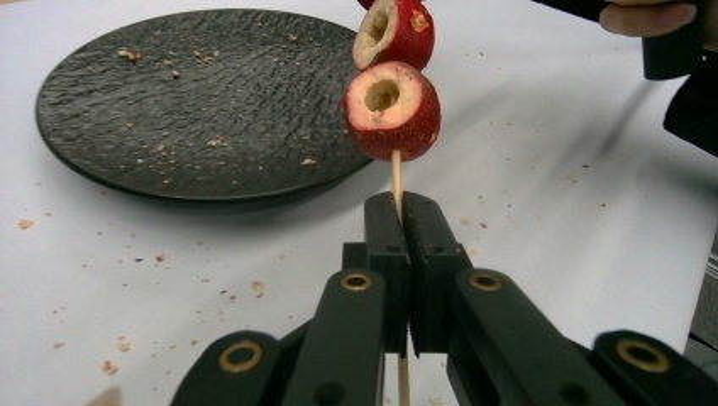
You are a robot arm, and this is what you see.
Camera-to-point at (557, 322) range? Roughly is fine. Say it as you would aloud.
Sixteen centimetres
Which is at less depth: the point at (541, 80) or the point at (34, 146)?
The point at (34, 146)
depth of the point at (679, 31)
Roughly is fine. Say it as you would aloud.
Twenty-one centimetres
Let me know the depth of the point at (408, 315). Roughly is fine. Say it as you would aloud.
Eight centimetres
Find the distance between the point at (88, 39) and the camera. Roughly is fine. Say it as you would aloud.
Twenty-eight centimetres
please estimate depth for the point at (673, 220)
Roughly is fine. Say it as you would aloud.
Twenty-one centimetres
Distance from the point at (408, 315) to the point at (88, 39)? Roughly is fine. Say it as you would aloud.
Thirty-three centimetres
